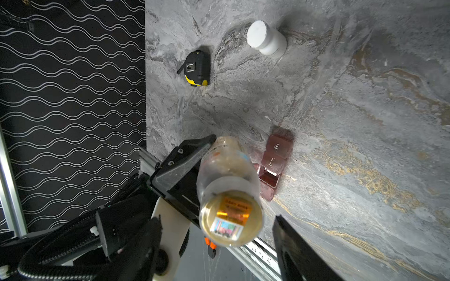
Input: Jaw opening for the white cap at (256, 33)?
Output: It's about 29 millimetres across.
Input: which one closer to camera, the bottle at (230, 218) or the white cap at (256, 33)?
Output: It's the bottle.
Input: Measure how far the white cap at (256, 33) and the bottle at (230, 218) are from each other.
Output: About 221 millimetres, straight-line.
